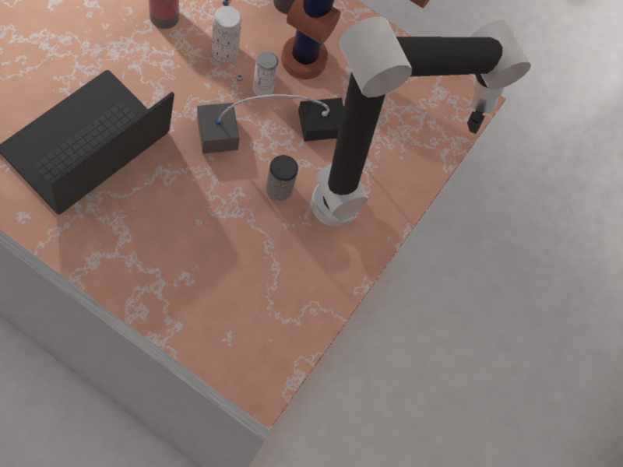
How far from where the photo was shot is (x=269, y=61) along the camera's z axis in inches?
79.08

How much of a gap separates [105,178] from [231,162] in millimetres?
301

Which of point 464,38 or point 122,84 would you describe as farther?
point 122,84

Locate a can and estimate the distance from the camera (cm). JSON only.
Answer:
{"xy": [281, 177], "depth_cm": 191.4}

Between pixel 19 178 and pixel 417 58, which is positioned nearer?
pixel 417 58

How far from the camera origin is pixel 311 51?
2084mm

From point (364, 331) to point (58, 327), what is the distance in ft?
3.504

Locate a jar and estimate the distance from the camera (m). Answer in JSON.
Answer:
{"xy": [226, 33], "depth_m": 2.024}

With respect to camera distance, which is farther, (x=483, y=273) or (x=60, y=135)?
(x=483, y=273)

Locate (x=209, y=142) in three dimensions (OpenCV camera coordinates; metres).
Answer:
(-0.243, -0.215, 1.994)

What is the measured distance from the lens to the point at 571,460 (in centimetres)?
258.4

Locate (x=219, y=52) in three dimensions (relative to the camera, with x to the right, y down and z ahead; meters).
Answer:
(-0.231, -0.453, 2.104)

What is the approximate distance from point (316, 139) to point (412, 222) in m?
0.315

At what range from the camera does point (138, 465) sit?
240.7 centimetres

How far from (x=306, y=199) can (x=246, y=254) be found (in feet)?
0.674

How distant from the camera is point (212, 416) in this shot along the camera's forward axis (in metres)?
1.544

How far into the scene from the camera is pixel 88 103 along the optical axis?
6.689ft

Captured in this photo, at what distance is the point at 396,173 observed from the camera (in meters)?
2.097

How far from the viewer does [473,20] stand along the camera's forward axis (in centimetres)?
314.3
